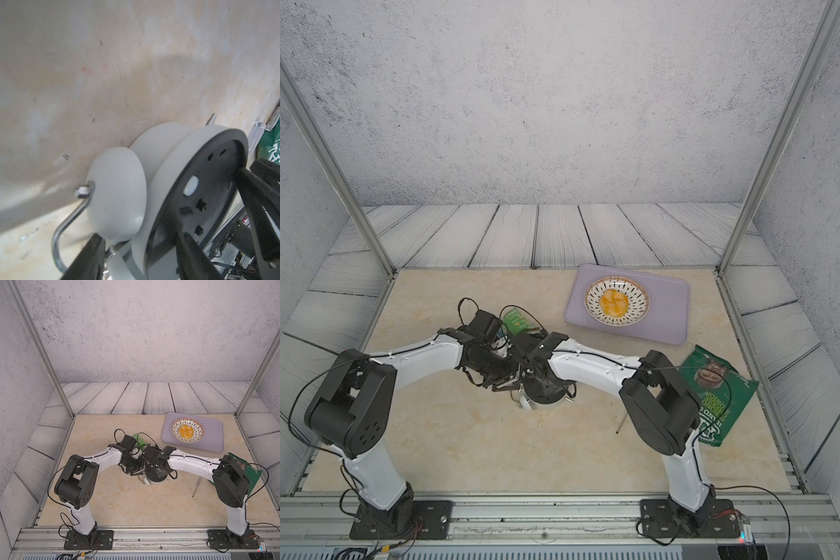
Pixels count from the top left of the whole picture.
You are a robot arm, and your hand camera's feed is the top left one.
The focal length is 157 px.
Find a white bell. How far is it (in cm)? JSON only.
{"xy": [115, 191], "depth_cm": 7.8}
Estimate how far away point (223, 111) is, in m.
0.187
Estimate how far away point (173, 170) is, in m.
0.081
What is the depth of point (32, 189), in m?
0.085
